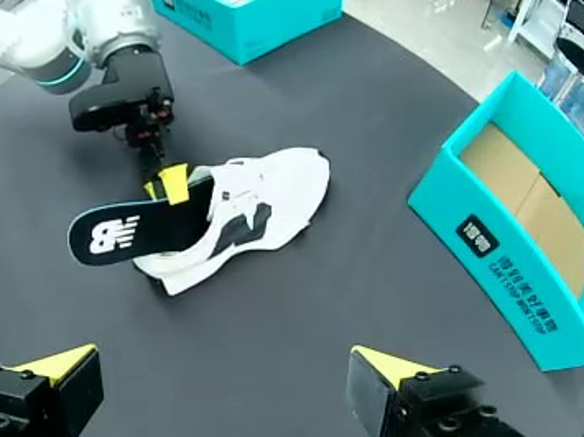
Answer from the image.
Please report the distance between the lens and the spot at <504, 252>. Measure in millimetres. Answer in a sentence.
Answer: The camera is separated from the spot at <504, 252> by 384 mm.
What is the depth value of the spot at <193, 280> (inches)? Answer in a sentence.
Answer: The spot at <193, 280> is at a depth of 17 in.
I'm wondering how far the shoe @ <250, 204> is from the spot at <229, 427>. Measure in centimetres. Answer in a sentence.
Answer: The estimated distance from the shoe @ <250, 204> to the spot at <229, 427> is 28 cm.
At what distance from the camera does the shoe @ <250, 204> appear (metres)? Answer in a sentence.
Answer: The shoe @ <250, 204> sits 0.41 m from the camera.
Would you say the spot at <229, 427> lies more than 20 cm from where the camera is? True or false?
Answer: True.
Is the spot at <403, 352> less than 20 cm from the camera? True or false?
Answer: False.
